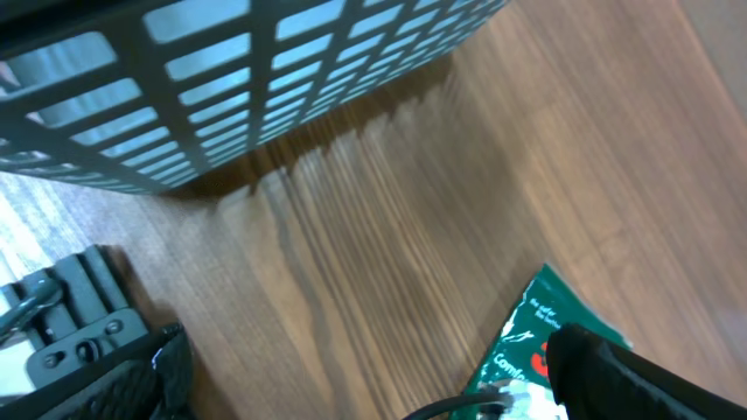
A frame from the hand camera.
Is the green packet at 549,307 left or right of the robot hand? Right.
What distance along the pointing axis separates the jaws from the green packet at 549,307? 8.4 in.
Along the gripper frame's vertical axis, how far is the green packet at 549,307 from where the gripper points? 6.7 in down.
